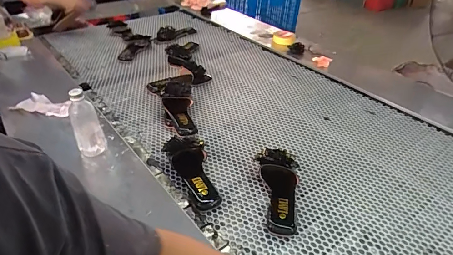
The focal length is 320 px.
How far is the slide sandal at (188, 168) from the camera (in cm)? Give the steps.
Edges: (174, 135), (216, 206)
Physical size: about 20.1 cm
Apparent size = sqrt((216 - 174)^2 + (206 - 135)^2) = 82 px
Depth = focal length * physical size / apparent size = 320 * 20.1 / 82 = 78.4 cm
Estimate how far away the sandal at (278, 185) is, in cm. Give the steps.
Edges: (274, 148), (290, 235)
Physical size: about 20.7 cm
Apparent size = sqrt((290 - 274)^2 + (235 - 148)^2) = 88 px
Depth = focal length * physical size / apparent size = 320 * 20.7 / 88 = 75.3 cm
